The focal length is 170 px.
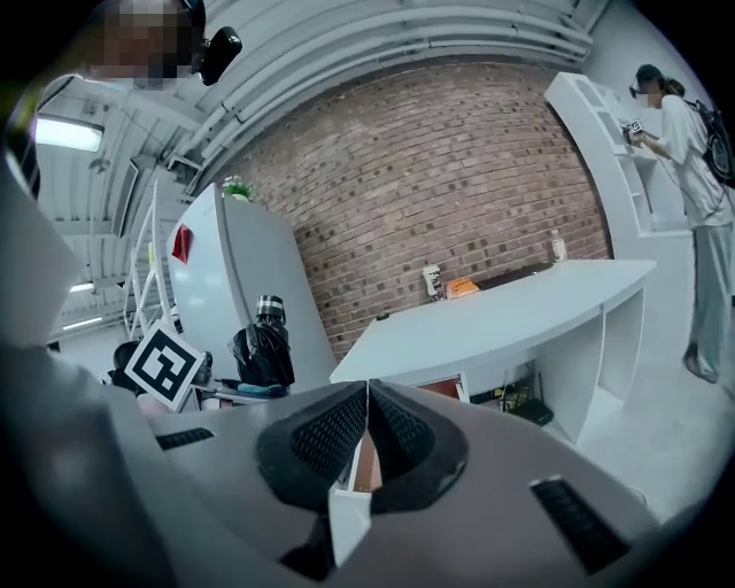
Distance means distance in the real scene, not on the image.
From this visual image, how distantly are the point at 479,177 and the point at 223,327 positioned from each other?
142.0cm

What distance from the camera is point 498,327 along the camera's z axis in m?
0.386

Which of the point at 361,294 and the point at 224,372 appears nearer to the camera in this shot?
the point at 224,372

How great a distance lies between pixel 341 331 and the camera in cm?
109.1

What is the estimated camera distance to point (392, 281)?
3.200 ft

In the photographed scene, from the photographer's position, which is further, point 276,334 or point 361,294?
point 361,294

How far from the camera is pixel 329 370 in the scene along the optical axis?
0.940m

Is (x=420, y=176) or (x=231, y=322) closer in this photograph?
(x=231, y=322)

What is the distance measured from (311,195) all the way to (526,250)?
4.406 feet

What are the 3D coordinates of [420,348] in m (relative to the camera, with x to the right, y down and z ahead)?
(0.144, 0.149, 0.453)

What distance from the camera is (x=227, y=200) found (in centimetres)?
53.8

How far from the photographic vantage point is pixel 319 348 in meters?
0.925

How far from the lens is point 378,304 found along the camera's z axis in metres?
1.012

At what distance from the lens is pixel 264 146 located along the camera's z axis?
1.021 metres

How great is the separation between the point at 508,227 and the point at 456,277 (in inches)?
16.58

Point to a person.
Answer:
(694, 172)

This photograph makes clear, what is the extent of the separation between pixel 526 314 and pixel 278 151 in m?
1.708

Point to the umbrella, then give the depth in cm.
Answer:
(268, 347), 18.8 cm

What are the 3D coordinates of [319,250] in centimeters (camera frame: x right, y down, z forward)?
(-30.1, -27.0, 104.5)
